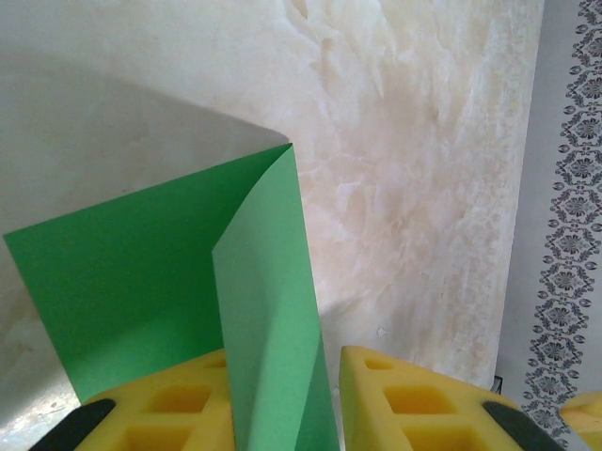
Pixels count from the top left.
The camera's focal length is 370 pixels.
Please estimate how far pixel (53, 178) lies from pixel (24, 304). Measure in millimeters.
My estimate is 29 millimeters.
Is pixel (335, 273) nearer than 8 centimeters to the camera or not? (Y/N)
N
